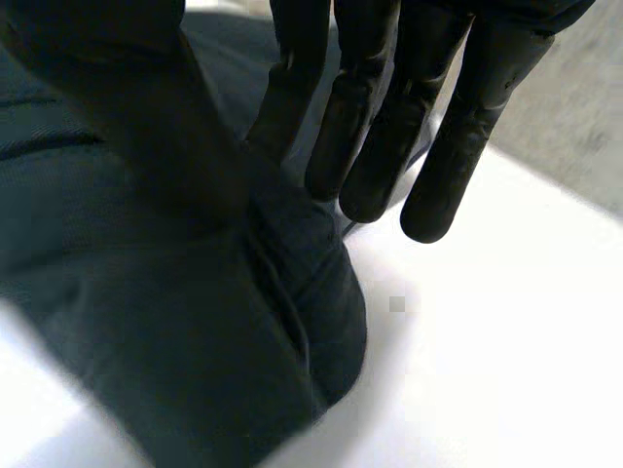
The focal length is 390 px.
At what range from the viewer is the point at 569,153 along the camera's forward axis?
53.4 cm

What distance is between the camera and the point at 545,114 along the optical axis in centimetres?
54.0

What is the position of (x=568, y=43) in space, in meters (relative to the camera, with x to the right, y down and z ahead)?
(0.347, -0.249, 0.505)

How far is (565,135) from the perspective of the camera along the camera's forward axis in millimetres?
532

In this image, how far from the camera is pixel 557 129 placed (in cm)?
53.6

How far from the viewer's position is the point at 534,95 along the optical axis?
1.780 ft

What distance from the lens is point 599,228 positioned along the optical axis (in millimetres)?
496

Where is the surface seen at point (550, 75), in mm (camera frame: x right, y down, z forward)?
(336, -215, 526)

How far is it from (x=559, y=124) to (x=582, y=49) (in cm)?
9.6

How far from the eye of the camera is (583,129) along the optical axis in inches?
20.38

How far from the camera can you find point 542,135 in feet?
1.799

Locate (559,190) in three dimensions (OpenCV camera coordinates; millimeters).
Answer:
(357, -57, 541)

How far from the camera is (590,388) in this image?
1.101 feet
